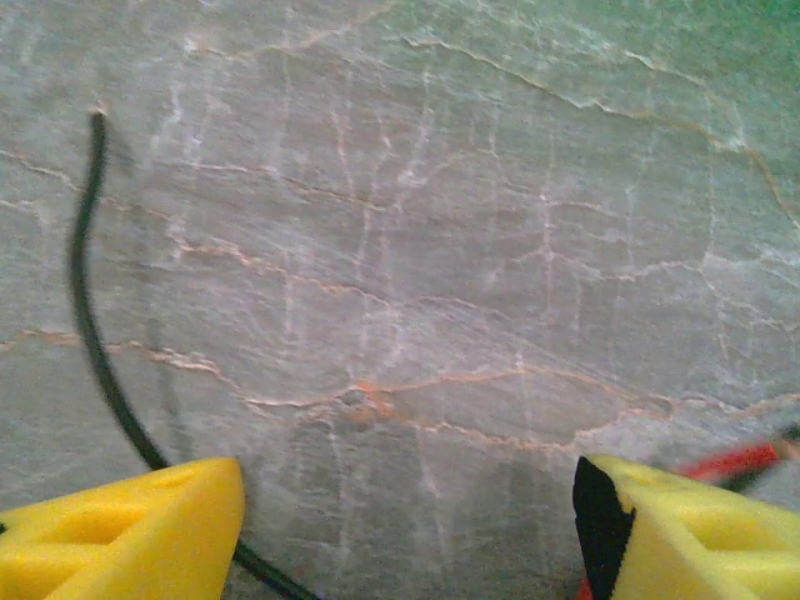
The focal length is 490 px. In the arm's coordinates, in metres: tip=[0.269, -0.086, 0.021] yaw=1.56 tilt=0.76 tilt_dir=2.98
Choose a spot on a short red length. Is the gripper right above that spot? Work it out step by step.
Short red length: pixel (738, 460)
Spot straight below the gripper: (393, 480)
Offset right in the picture ≈ 0.079 m
Offset up in the picture ≈ 0.003 m
Picture right, in the arm's axes = (cos(yaw), sin(yaw)) = (cos(1.56), sin(1.56)) = (0.011, 1.000)
Picture up, in the arm's axes = (-sin(yaw), cos(yaw)) = (-1.000, 0.011)
Move = offset right · picture right + offset up · picture up = 0.079 · (0.011, 1.000) + 0.003 · (-1.000, 0.011) = (-0.002, 0.079) m
Goal = tip + move = (0.269, -0.086) + (-0.002, 0.079) = (0.267, -0.007) m
Distance to move = √((-0.002)² + 0.079²) = 0.079 m
Lined up (within 0.02 m)? 0.079 ≥ 0.02, so no
